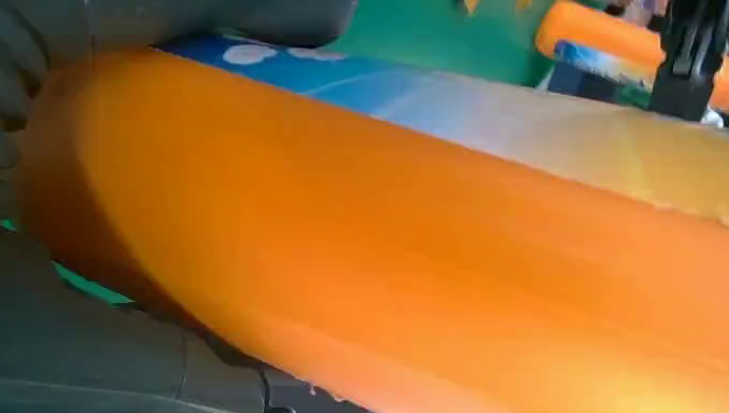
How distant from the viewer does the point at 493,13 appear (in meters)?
0.574

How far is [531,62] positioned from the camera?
0.742 metres

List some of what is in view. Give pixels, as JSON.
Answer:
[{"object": "bottle", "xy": [439, 278]}]

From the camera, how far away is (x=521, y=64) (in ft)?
2.369

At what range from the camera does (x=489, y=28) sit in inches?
23.03

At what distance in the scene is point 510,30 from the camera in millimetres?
631

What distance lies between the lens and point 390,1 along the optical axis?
0.419 meters
